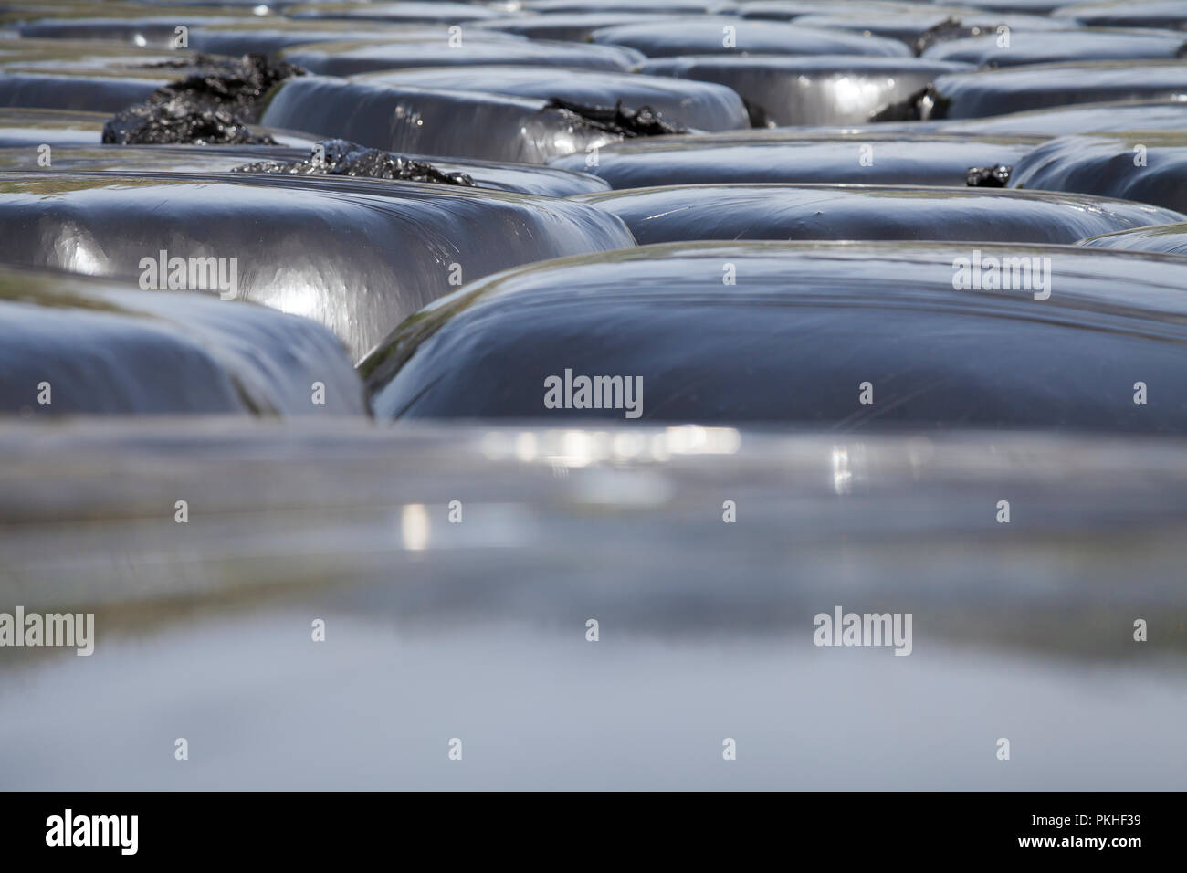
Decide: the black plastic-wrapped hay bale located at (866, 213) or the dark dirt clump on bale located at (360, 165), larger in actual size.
Setting the black plastic-wrapped hay bale located at (866, 213) against the dark dirt clump on bale located at (360, 165), the bigger one is the black plastic-wrapped hay bale.
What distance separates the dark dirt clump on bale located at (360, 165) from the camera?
The dark dirt clump on bale located at (360, 165) has a depth from the camera of 14.3 feet.
